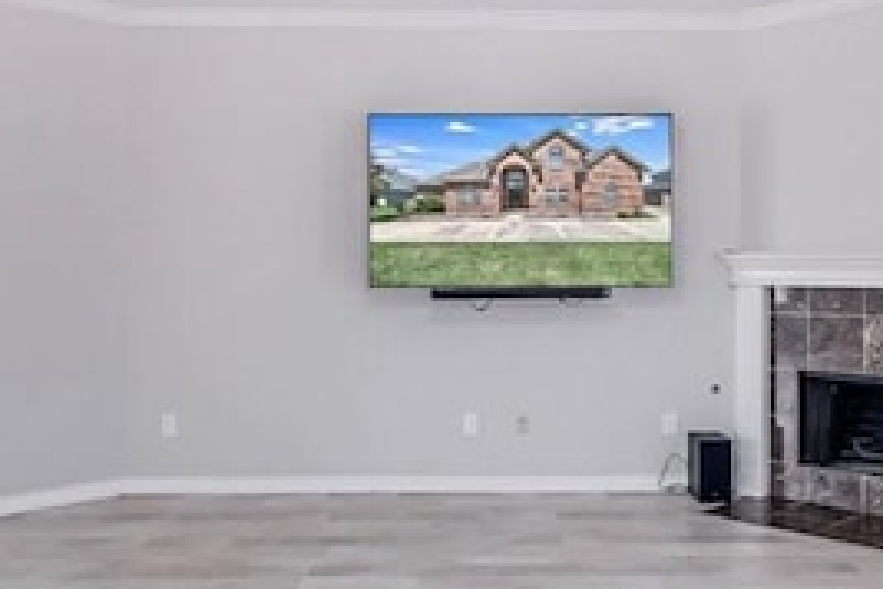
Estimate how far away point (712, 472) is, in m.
5.504
